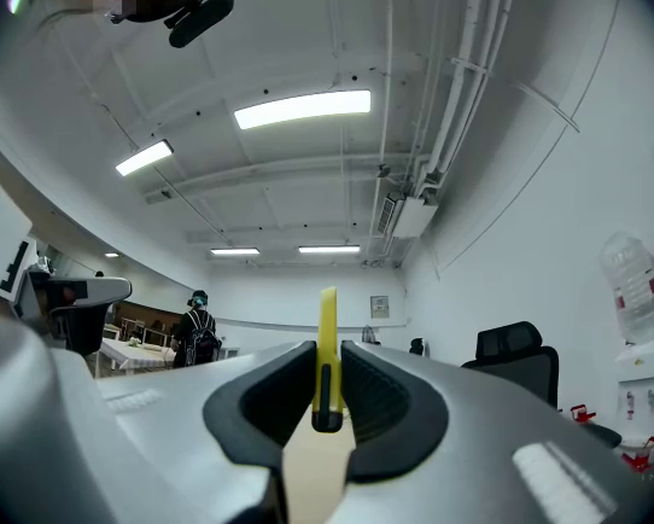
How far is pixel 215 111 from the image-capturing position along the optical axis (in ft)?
5.828

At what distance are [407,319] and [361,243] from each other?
2.358 meters

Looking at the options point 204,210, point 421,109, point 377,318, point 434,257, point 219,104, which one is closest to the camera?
point 421,109

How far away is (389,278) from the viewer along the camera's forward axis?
16.326ft

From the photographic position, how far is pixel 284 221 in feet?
12.668

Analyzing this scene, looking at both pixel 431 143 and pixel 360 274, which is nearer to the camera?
pixel 431 143

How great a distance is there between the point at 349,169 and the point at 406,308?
3805 millimetres

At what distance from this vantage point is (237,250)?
3.767 meters

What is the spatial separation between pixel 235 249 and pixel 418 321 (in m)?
4.372

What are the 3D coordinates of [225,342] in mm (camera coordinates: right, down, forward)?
(-2925, 2344, 4675)

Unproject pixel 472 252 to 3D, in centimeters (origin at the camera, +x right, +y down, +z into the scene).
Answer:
(183.7, -9.1, 194.0)

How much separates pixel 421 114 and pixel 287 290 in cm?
479.5

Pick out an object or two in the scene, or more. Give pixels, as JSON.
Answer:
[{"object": "utility knife", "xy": [326, 353]}]

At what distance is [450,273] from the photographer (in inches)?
98.06

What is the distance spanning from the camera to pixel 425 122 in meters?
1.575

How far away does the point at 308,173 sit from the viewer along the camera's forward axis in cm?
260.3

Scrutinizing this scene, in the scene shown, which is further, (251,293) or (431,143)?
(251,293)

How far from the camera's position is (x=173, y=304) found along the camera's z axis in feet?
14.654
